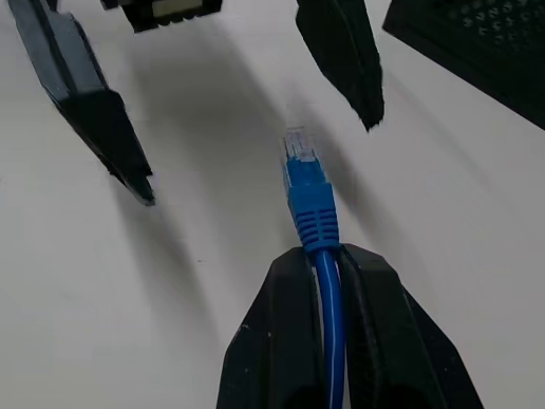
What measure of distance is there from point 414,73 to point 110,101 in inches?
7.90

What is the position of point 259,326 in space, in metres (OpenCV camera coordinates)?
(-0.002, 0.021, 0.070)

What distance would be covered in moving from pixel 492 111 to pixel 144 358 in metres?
0.231

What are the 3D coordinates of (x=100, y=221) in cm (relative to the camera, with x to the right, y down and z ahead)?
(-6.5, 0.6, 15.9)

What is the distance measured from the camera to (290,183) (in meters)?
0.105

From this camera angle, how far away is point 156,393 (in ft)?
0.411

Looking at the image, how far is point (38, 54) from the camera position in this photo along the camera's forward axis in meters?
0.109

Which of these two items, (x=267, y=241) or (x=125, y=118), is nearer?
(x=125, y=118)

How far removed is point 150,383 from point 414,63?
0.231m

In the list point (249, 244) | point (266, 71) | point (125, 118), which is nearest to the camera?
point (125, 118)

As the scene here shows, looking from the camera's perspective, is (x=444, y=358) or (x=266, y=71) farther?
(x=266, y=71)

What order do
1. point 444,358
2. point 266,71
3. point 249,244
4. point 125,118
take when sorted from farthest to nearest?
point 266,71 > point 249,244 > point 125,118 > point 444,358

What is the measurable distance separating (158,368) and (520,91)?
23.1 centimetres

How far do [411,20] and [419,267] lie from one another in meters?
0.159

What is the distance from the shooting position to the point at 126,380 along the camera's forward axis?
0.414 ft

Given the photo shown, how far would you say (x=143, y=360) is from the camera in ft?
0.427

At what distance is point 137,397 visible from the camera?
124 millimetres

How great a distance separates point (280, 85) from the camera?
0.221 m

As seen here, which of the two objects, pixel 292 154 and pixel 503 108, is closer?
pixel 292 154

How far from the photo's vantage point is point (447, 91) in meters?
0.251

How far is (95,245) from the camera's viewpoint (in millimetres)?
153

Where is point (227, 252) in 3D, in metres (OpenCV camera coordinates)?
(-0.017, 0.018, 0.159)

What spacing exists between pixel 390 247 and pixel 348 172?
42mm
